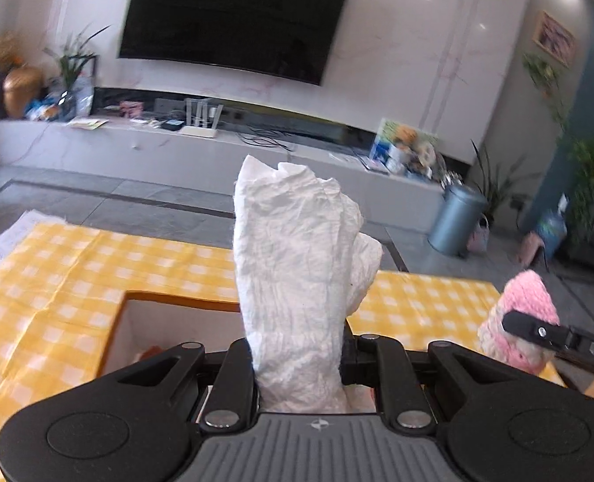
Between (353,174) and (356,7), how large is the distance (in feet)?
3.05

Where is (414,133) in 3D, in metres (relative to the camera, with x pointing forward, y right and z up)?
(1.712, 0.659, 0.618)

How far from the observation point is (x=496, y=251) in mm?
1889

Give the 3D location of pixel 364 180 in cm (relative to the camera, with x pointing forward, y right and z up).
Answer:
(166.1, 35.0, 31.8)

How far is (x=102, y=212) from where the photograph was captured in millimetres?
1282

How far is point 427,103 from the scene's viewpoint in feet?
5.47

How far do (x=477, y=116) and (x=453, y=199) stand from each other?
0.63m

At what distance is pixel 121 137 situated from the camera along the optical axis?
1459 millimetres

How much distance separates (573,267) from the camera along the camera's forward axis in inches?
81.77

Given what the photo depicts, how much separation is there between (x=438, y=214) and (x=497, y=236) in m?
0.79

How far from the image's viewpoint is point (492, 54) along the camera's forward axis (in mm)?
1479

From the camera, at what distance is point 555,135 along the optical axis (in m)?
1.74

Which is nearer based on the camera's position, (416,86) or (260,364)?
(260,364)

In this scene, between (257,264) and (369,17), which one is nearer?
(257,264)

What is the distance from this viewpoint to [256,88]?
161.2 cm

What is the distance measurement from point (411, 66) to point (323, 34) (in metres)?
0.53

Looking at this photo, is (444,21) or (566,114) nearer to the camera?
(444,21)
